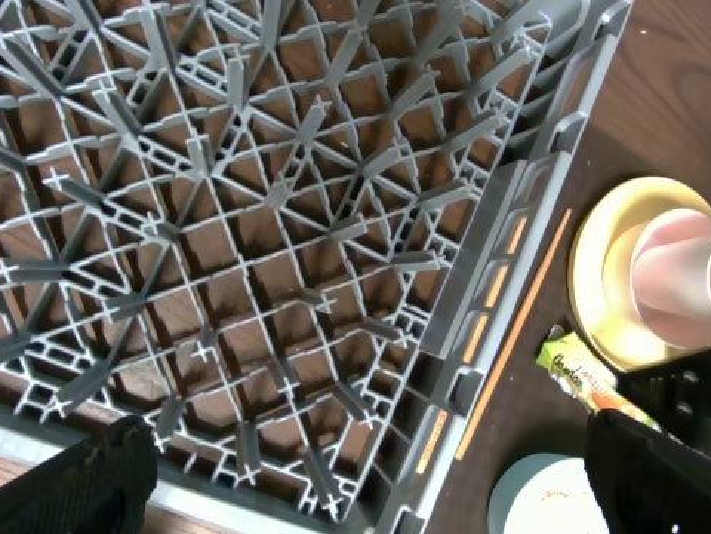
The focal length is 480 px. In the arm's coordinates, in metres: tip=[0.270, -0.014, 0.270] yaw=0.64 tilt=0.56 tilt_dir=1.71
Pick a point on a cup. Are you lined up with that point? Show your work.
Cup: pixel (702, 275)
Where the gripper would land: (256, 323)
Error right in the image ~ 0.326 m
Error up in the image ~ 0.038 m
Image right, in the arm's axes = (cos(yaw), sin(yaw)) = (cos(0.64), sin(0.64)) = (0.802, 0.597)
Image up, in the arm's axes = (-sin(yaw), cos(yaw)) = (-0.597, 0.802)
Move = error right * image right + error up * image up = 0.326 * (0.802, 0.597) + 0.038 * (-0.597, 0.802) = (0.239, 0.225) m
Goal = tip + move = (0.270, -0.014) + (0.239, 0.225) = (0.509, 0.211) m
Distance to move = sqrt(0.239**2 + 0.225**2) = 0.328 m
Lined up (within 0.02 m)? 0.328 >= 0.02, so no
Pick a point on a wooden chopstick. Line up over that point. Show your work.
Wooden chopstick: pixel (560, 230)
Where the gripper would land: (256, 323)
Error right in the image ~ 0.264 m
Error up in the image ~ 0.078 m
Image right, in the arm's axes = (cos(yaw), sin(yaw)) = (cos(0.64), sin(0.64)) = (0.802, 0.597)
Image up, in the arm's axes = (-sin(yaw), cos(yaw)) = (-0.597, 0.802)
Move = error right * image right + error up * image up = 0.264 * (0.802, 0.597) + 0.078 * (-0.597, 0.802) = (0.165, 0.220) m
Goal = tip + move = (0.270, -0.014) + (0.165, 0.220) = (0.435, 0.206) m
Distance to move = sqrt(0.165**2 + 0.220**2) = 0.275 m
Already lined up (within 0.02 m)? 0.275 >= 0.02, so no
